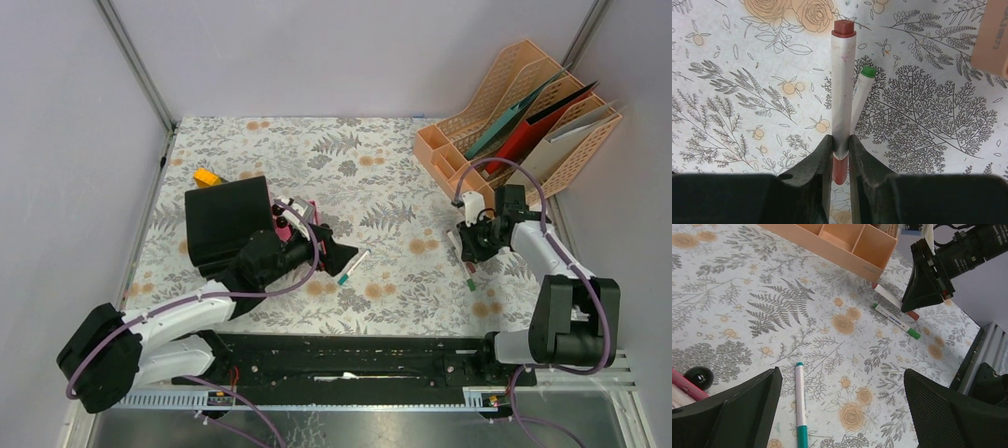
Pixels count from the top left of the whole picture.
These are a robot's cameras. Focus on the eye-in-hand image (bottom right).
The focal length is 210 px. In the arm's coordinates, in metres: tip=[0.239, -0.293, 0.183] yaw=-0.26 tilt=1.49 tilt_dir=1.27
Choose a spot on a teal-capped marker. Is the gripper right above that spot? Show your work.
Teal-capped marker: at (800, 406)
Going straight down, the gripper lands at: (793, 426)
Error right in the image ~ 0.004 m
Error up in the image ~ 0.025 m
Image right, in the arm's axes = (cos(yaw), sin(yaw)) = (cos(-0.26), sin(-0.26)) = (0.966, -0.257)
Image up, in the arm's axes = (-sin(yaw), cos(yaw)) = (0.257, 0.966)
Move = error right * image right + error up * image up = 0.004 * (0.966, -0.257) + 0.025 * (0.257, 0.966) = (0.010, 0.023) m
New position = tip + move = (0.239, -0.293) + (0.010, 0.023) = (0.249, -0.270) m
Length of the move = sqrt(0.010**2 + 0.023**2) = 0.025 m
Lined up (within 0.02 m)? 0.025 >= 0.02, so no
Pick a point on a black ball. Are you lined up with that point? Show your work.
Black ball: at (698, 377)
Going straight down, the gripper lands at: (793, 426)
Error right in the image ~ -0.119 m
Error up in the image ~ 0.036 m
Image right, in the arm's axes = (cos(yaw), sin(yaw)) = (cos(-0.26), sin(-0.26)) = (0.966, -0.257)
Image up, in the arm's axes = (-sin(yaw), cos(yaw)) = (0.257, 0.966)
Move = error right * image right + error up * image up = -0.119 * (0.966, -0.257) + 0.036 * (0.257, 0.966) = (-0.106, 0.065) m
New position = tip + move = (0.239, -0.293) + (-0.106, 0.065) = (0.133, -0.228) m
Length of the move = sqrt((-0.106)**2 + 0.065**2) = 0.124 m
Lined up (within 0.02 m)? 0.124 >= 0.02, so no
